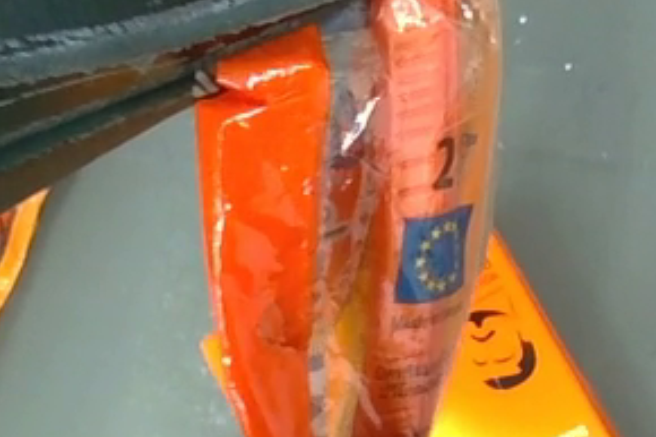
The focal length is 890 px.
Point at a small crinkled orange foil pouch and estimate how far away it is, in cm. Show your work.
Location: (349, 146)
Edge pixels: (208, 267), (482, 259)
Size in the image = sqrt((482 - 208)^2 + (267 - 259)^2) = 274 px
Physical size ≈ 3.6 cm
Depth = focal length * physical size / size in the image = 890 * 3.6 / 274 = 11.7 cm
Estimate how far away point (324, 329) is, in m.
0.115
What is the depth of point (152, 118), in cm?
10.5
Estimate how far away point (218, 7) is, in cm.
9.3
